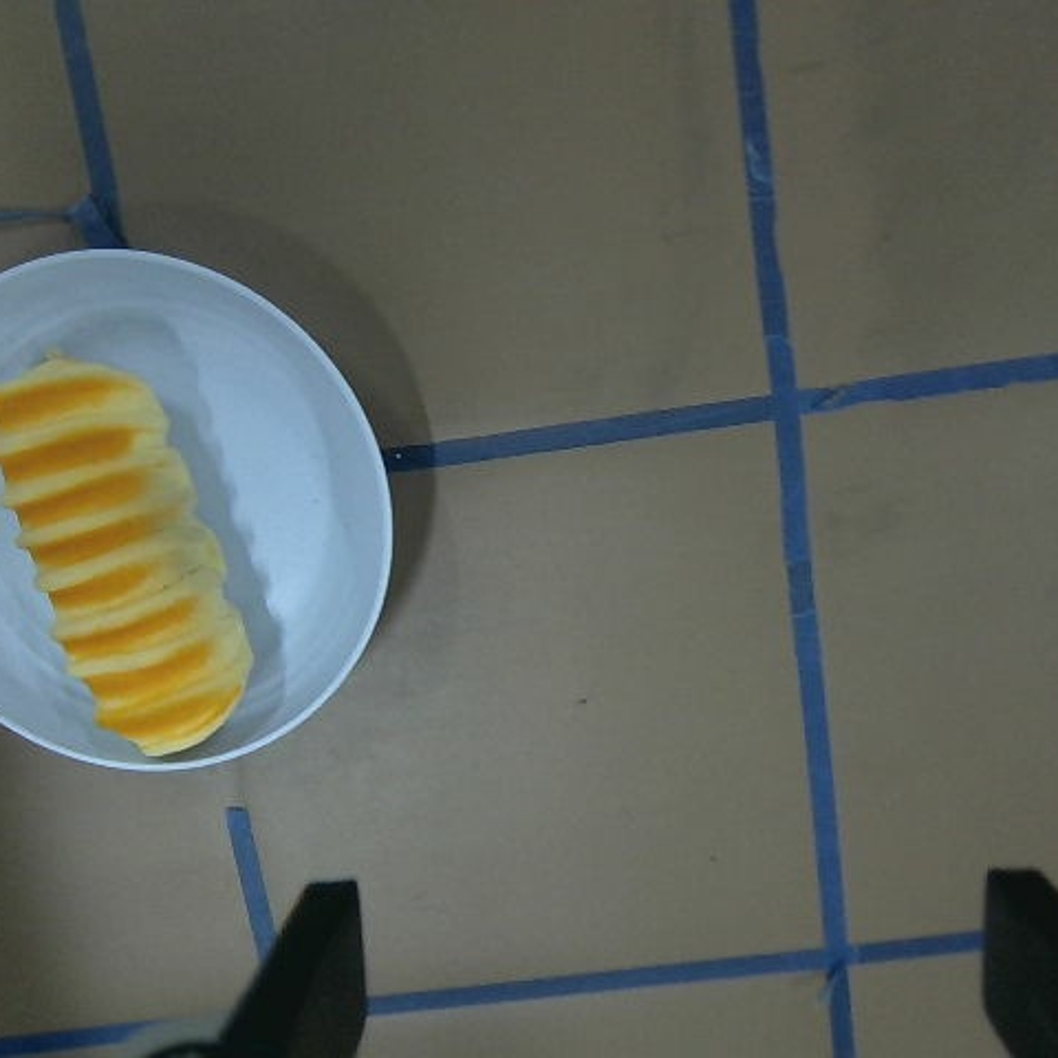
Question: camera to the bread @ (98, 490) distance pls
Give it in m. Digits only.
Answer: 0.367

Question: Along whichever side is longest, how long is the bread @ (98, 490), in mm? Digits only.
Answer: 151

